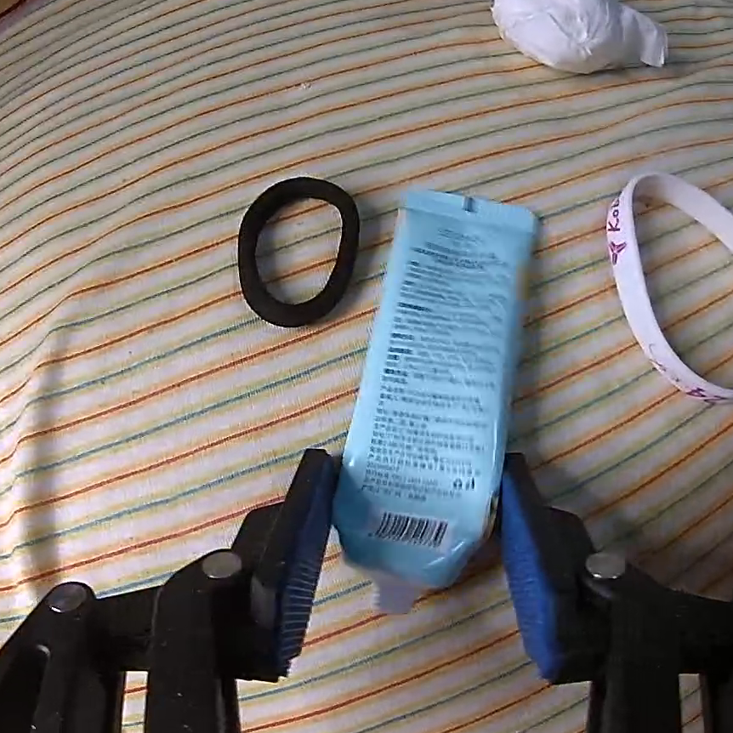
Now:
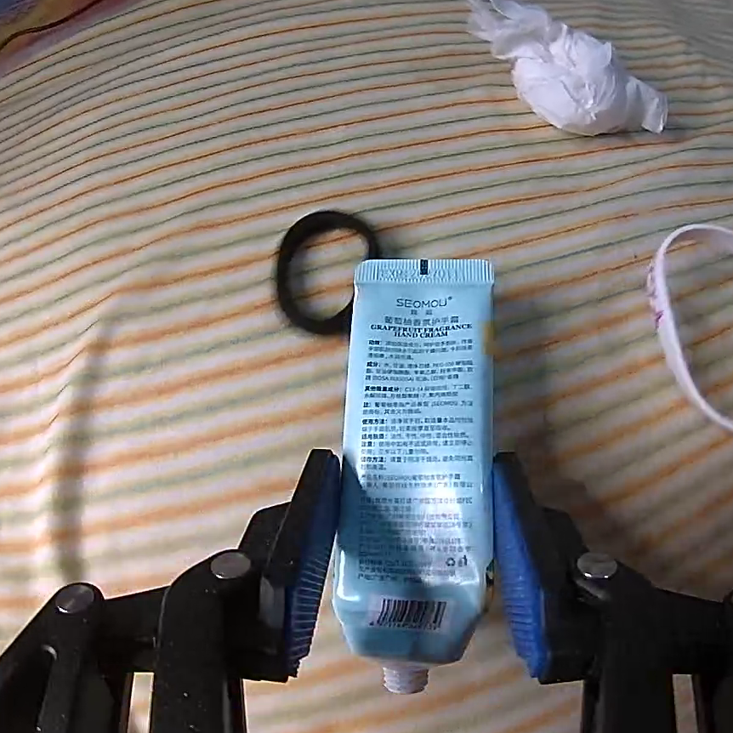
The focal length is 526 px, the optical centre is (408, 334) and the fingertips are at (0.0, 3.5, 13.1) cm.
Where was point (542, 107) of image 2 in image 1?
[529, 44]
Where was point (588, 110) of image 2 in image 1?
[583, 44]
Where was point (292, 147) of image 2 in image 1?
[254, 111]
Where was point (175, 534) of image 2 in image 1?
[152, 562]
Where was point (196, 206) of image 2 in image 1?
[152, 188]
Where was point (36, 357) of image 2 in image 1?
out of view
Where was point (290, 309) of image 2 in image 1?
[259, 296]
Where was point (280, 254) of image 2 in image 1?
[245, 233]
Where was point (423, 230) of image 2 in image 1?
[405, 191]
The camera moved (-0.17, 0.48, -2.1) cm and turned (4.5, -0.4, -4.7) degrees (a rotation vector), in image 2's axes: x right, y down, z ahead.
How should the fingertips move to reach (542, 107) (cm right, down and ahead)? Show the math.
In image 1: (529, 44)
Lens distortion: too large to triangulate
Estimated depth ~ 18.5 cm
Right of the camera ~ 5.1 cm
Down from the camera ~ -8.8 cm
Offset = (right, down, depth) - fingertips = (5.1, -8.8, 18.5) - (0.0, 3.5, 13.1) = (5.1, -12.3, 5.4) cm
Between the fingers? no
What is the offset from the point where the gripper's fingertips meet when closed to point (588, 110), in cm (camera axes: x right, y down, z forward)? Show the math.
In image 1: (583, 44)
Lens distortion: too large to triangulate
Estimated depth ~ 17.7 cm
Right of the camera ~ 6.8 cm
Down from the camera ~ -8.4 cm
Offset = (right, down, depth) - fingertips = (6.8, -8.4, 17.7) - (0.0, 3.5, 13.1) = (6.8, -11.9, 4.6) cm
Between the fingers? no
